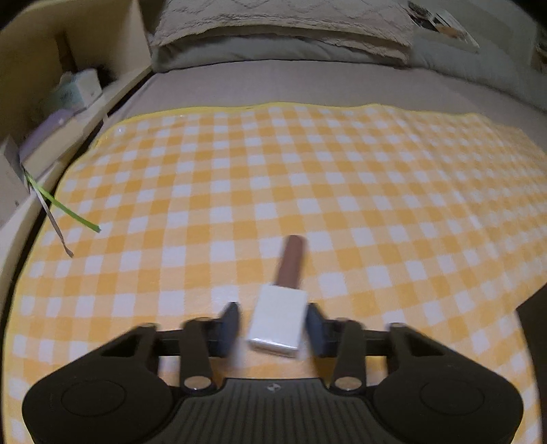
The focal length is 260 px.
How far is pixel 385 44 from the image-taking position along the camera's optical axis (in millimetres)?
479

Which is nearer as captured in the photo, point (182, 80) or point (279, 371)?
point (279, 371)

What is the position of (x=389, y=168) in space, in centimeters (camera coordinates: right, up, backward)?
(13.7, 9.5, -26.9)

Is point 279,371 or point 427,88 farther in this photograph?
point 427,88

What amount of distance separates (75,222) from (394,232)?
1.044ft

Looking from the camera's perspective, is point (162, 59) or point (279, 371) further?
point (162, 59)

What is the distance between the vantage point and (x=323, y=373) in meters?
0.143

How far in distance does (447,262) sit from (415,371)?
180 mm

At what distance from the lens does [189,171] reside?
0.831 feet

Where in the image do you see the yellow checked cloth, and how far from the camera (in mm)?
[307,178], 252 mm

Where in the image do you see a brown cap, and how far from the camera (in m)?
[292,262], 0.183 m

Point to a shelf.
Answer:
(51, 113)

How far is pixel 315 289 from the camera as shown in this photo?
0.180 metres

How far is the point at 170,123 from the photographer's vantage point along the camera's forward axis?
31.0 centimetres

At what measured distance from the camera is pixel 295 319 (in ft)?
0.480

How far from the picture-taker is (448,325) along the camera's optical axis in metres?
0.161

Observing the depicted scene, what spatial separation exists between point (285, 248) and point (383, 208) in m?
0.112

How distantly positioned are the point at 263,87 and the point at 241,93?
0.049 metres

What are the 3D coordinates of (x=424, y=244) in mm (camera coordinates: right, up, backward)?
(140, 4, -207)

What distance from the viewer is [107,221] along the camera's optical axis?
21.0cm
